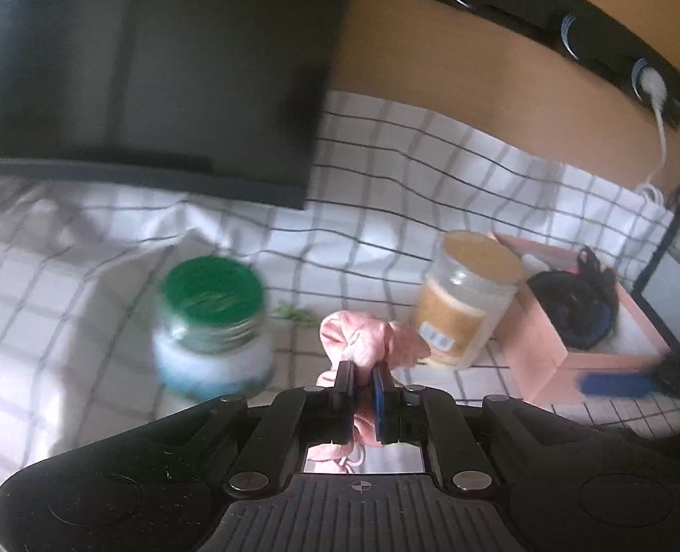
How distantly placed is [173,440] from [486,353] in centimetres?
32.8

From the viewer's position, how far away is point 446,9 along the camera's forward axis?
33.3 centimetres

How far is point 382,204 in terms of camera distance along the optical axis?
15.64 inches

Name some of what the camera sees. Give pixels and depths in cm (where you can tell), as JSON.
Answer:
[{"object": "pink cardboard box", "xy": [541, 351], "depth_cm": 28.9}, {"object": "crumpled pink fabric scrunchie", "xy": [367, 338], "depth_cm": 14.5}, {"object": "black-gridded white tablecloth", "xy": [410, 189], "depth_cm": 41.9}, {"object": "tan-lidded jar", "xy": [465, 300], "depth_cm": 27.4}, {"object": "green-lidded glass jar", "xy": [212, 320]}]

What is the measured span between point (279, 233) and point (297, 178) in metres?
0.099

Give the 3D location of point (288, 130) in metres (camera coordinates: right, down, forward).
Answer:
(-0.040, -0.112, 0.278)

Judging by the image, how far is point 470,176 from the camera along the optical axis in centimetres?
41.8

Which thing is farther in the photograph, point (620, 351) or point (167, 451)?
point (620, 351)

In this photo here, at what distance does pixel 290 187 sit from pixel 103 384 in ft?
0.681

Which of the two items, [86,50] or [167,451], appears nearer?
[167,451]

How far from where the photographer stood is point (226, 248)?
0.364 meters

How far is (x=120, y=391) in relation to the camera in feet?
0.732

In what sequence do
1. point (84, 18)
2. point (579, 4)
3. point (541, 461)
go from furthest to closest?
point (579, 4) → point (84, 18) → point (541, 461)

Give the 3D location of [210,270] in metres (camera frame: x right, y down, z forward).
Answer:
(-0.081, -0.003, 0.229)

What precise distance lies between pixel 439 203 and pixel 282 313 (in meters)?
0.232

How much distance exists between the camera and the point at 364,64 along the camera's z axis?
370 millimetres

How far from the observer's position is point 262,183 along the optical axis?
0.973ft

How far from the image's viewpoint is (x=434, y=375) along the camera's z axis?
30.8 centimetres
